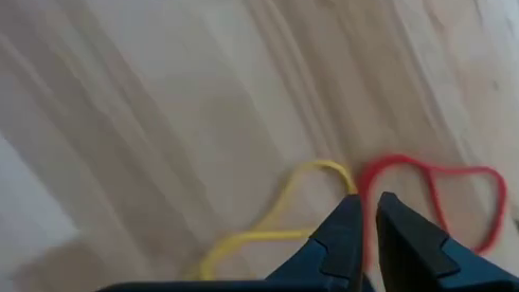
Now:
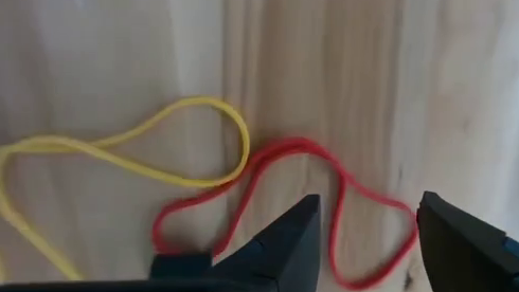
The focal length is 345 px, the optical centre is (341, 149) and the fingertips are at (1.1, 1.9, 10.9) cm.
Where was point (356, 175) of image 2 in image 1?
[435, 162]
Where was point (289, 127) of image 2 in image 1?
[371, 148]
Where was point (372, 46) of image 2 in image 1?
[397, 66]
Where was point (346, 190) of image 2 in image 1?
[434, 177]
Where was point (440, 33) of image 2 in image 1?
[438, 32]
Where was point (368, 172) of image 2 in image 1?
[443, 156]
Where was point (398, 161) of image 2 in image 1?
[460, 137]
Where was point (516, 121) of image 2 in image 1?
out of view
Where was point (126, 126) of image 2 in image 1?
[266, 207]
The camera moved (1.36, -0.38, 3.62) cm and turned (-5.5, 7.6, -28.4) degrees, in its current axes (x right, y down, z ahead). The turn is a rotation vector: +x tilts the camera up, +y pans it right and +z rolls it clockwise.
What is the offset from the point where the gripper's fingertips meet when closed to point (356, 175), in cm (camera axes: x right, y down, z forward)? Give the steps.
Same point in image 1: (435, 162)
Lens distortion: small
Corrected for the turn = (435, 162) rotated by (5.5, -7.6, 28.4) degrees = (380, 161)
Parallax in x = 380 - 356 = 24 px
Pixels from centre = 380 - 341 = 39 px
Depth = (focal length × move right - pixels from centre × move ahead) / parallax = (345 × 1.36 - 39 × 3.62) / 24 = (469.2 - 141.18) / 24 = 328.02 / 24 = 13.7 cm
Right of the camera = (x - centre x) × depth / focal length = (356 - 341) × 13.7 / 345 = 0.6 cm
Down from the camera = (y - centre y) × depth / focal length = (175 - 149) × 13.7 / 345 = 1.0 cm
Offset = (right, down, depth) - fingertips = (0.6, 1.0, 13.7) - (1.1, 1.9, 10.9) = (-0.5, -0.9, 2.8) cm
Between the fingers? no
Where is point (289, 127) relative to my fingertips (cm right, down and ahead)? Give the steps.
Same point in image 1: (371, 148)
Lens distortion: small
Corrected for the turn = (371, 148) rotated by (5.5, -7.6, 28.4) degrees = (332, 119)
Parallax in x = 332 - 289 = 43 px
Pixels from centre = 332 - 341 = -9 px
Depth = (focal length × move right - pixels from centre × move ahead) / parallax = (345 × 1.36 - (-9) × 3.62) / 43 = (469.2 - (-32.58)) / 43 = 501.78 / 43 = 11.7 cm
Right of the camera = (x - centre x) × depth / focal length = (289 - 341) × 11.7 / 345 = -1.8 cm
Down from the camera = (y - centre y) × depth / focal length = (127 - 149) × 11.7 / 345 = -0.7 cm
Offset = (right, down, depth) - fingertips = (-1.8, -0.7, 11.7) - (1.1, 1.9, 10.9) = (-2.9, -2.6, 0.8) cm
Between the fingers? no
